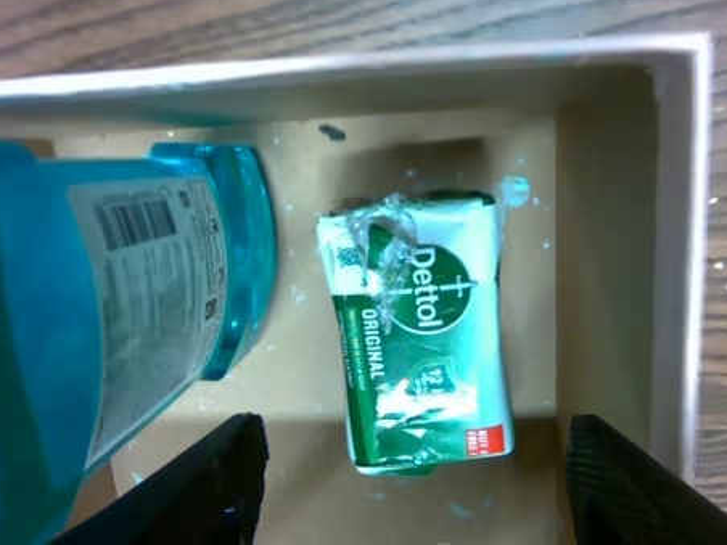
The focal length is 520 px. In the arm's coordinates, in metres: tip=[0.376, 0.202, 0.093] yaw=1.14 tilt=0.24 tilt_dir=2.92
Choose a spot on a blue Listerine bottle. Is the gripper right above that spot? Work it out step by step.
Blue Listerine bottle: at (87, 266)
Spot straight below the gripper: (418, 327)
Gap right in the picture ~ -0.059 m
Gap up in the picture ~ 0.031 m
Picture right, in the arm's axes = (cos(yaw), sin(yaw)) = (cos(1.14), sin(1.14)) = (0.418, 0.909)
Picture up, in the arm's axes = (-sin(yaw), cos(yaw)) = (-0.909, 0.418)
Move = gap right * picture right + gap up * picture up = -0.059 * (0.418, 0.909) + 0.031 * (-0.909, 0.418) = (-0.053, -0.041) m
Target = tip + move = (0.376, 0.202) + (-0.053, -0.041) = (0.323, 0.161) m
Length of the move = sqrt((-0.053)**2 + (-0.041)**2) = 0.067 m
Lined up (within 0.02 m)? 0.067 >= 0.02, so no
